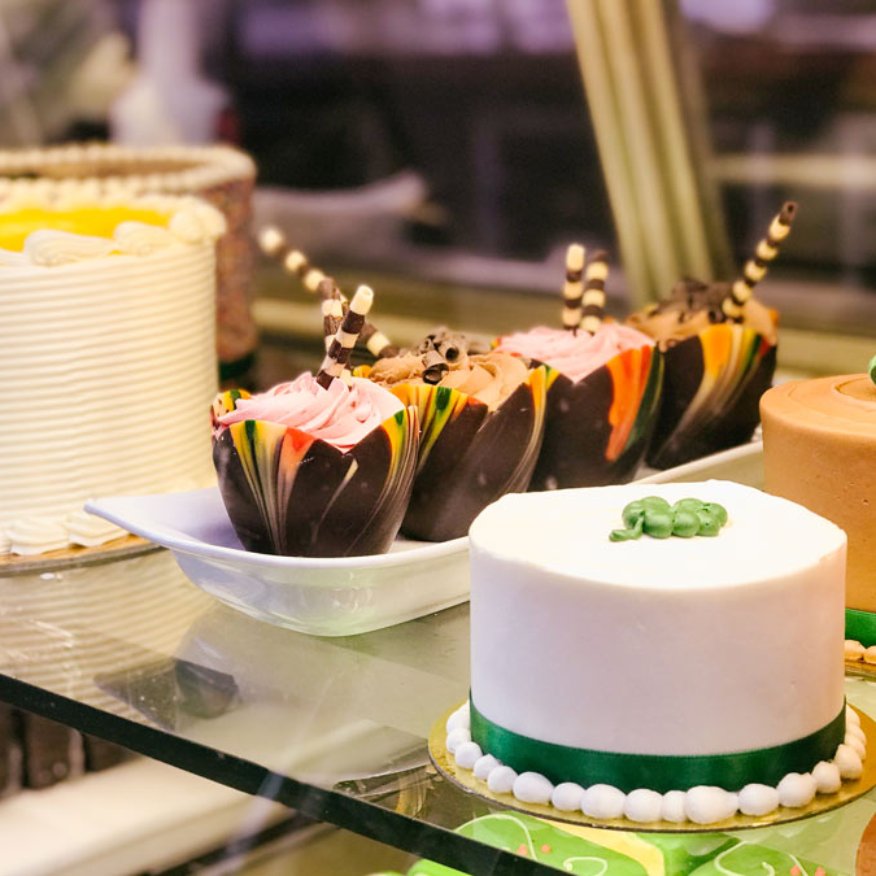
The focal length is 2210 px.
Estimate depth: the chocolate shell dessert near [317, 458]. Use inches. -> The chocolate shell dessert near [317, 458] sits about 35.3 inches away.
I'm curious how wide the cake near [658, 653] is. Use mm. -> 126 millimetres wide.
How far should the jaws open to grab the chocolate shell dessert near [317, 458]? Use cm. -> It's about 8.9 centimetres across.
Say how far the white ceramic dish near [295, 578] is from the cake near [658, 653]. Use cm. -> They're about 19.5 centimetres apart.
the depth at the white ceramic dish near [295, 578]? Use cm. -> Around 89.2 centimetres.
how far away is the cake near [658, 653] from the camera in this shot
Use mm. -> Roughly 741 millimetres.
